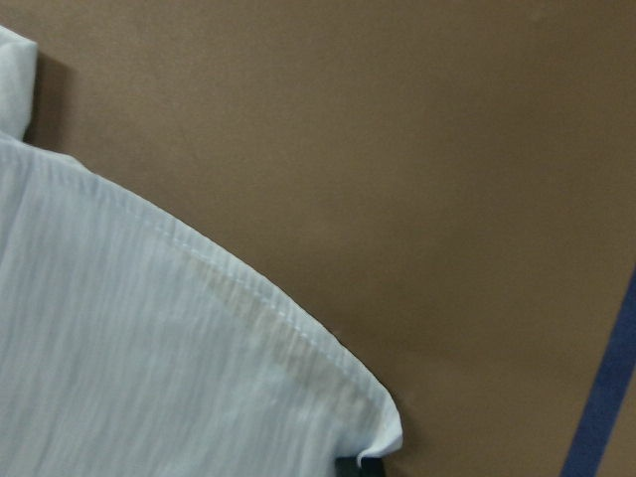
The distance between the lens and the spot at column 425, row 215 is 6.1 in.
In this image, the depth of the spot at column 532, row 367 is roughly 5.9 in.
The camera is separated from the spot at column 490, row 178 by 6.0 in.
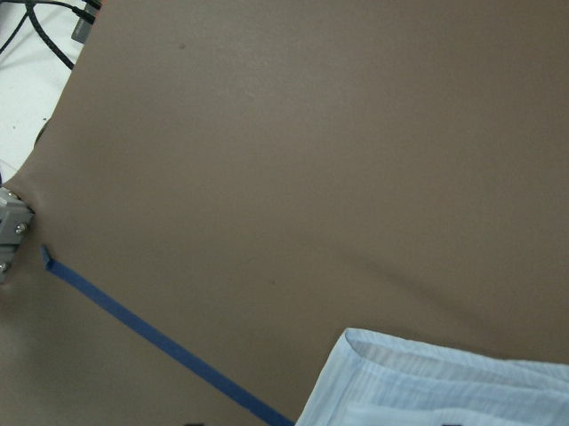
The distance between the lens and the spot at column 253, row 29 is 10.9 in.
In this image, the depth of the spot at column 444, row 38 is roughly 9.6 in.
The camera is separated from the spot at column 543, row 296 by 8.6 in.
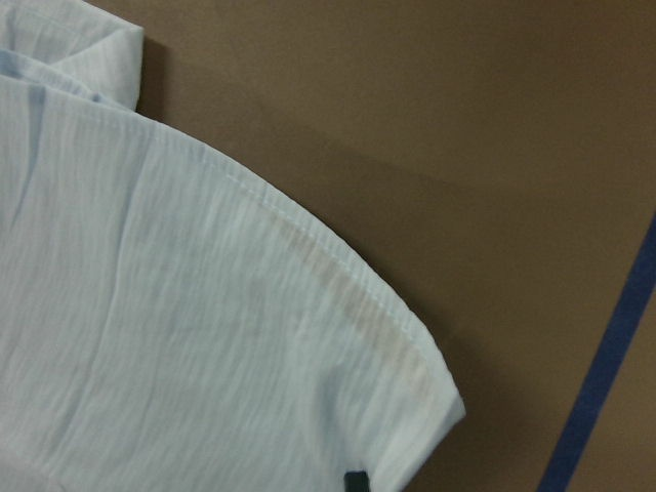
The distance between the lens and the spot at column 513, row 374 is 7.3 in.
In this image, the depth of the spot at column 546, row 69 is roughly 7.0 in.
The camera is separated from the spot at column 122, row 177 by 8.0 in.
